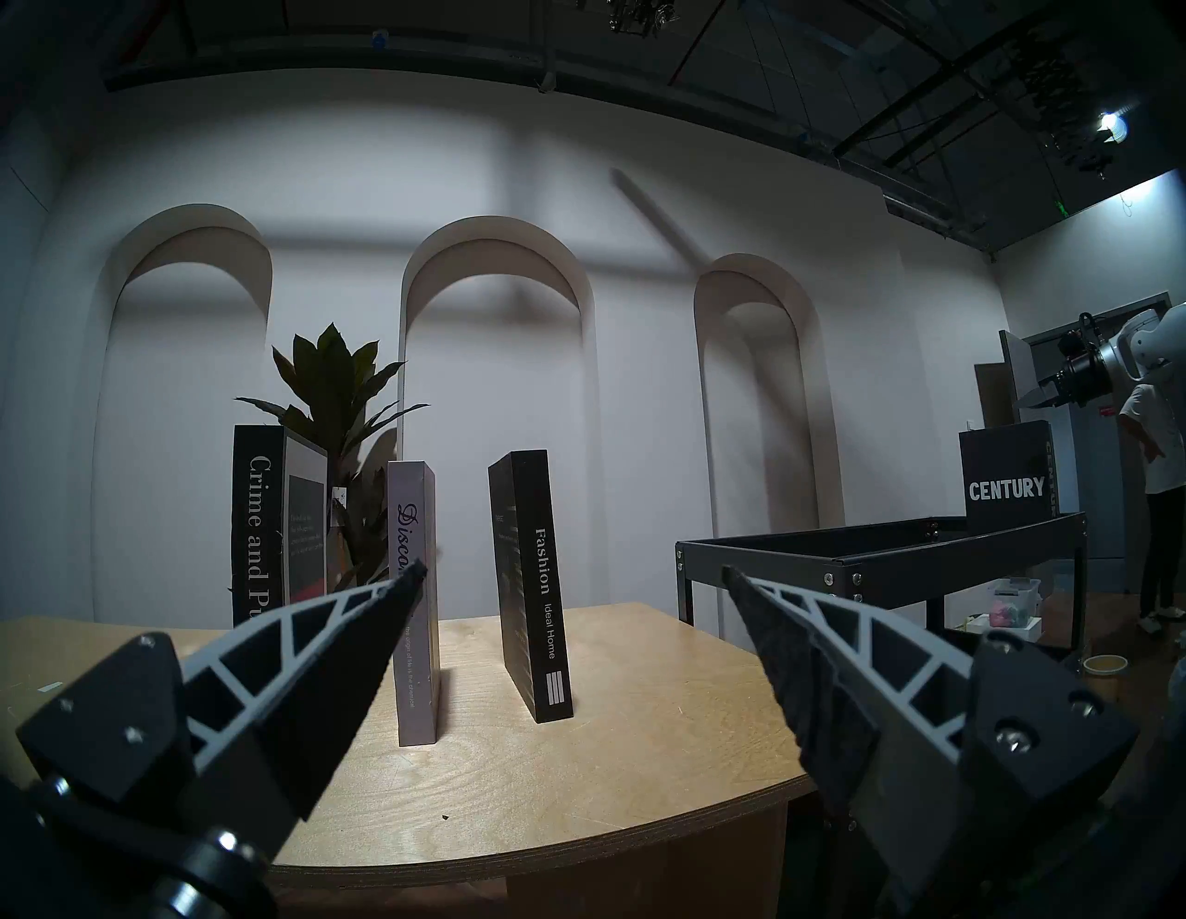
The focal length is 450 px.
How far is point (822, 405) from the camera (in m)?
2.30
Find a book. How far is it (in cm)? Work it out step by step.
Location: (409, 476)
Endpoints: (409, 461), (416, 744)
Size in the image = √((416 − 409)² + (744 − 461)²) = 283 px
Actual size ≈ 23.9 cm
Depth = focal length × actual size ÷ size in the image = 450 × 23.9 ÷ 283 = 38.0 cm
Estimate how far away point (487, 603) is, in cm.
182.1
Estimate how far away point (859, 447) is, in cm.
224.9
